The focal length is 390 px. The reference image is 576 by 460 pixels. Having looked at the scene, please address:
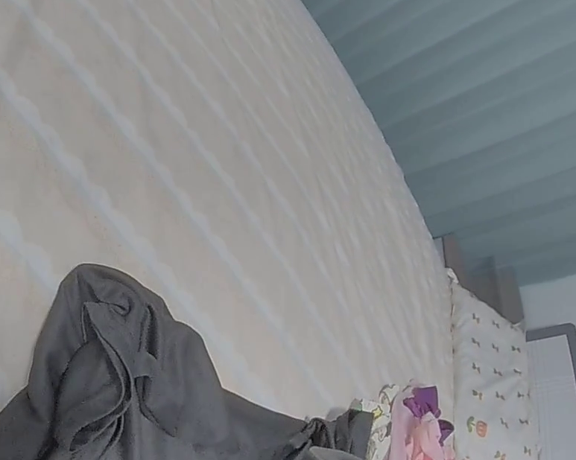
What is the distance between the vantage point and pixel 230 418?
0.31 metres

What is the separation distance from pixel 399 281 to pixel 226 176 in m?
0.59

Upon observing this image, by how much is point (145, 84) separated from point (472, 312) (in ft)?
4.52

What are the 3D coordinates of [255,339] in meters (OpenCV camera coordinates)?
(-0.028, 0.108, 0.383)

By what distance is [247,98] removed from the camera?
53.2 centimetres

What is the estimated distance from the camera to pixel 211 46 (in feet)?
1.65

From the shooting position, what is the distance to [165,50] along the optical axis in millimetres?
406

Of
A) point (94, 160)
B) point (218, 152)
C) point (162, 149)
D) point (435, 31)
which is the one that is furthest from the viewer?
point (435, 31)

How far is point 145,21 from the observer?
39.6 cm

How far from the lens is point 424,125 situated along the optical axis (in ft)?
5.05

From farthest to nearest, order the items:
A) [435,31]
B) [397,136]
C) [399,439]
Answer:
[397,136], [435,31], [399,439]

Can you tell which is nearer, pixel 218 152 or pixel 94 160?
pixel 94 160

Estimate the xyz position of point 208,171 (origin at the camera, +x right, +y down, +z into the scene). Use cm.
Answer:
(-7.9, -6.1, 39.7)

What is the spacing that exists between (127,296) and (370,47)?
142.7 cm

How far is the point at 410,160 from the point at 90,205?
1.54m

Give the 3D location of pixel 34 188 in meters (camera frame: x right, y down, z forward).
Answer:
(-0.164, -0.032, 0.218)

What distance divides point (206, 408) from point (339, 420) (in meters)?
0.23

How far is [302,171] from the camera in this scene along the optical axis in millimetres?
606

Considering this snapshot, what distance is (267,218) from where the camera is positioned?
18.53 inches

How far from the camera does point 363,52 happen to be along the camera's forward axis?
1.43 metres

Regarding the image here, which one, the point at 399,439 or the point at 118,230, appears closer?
the point at 118,230

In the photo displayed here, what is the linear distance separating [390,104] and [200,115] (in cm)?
125.2

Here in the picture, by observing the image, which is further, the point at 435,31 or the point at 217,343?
the point at 435,31
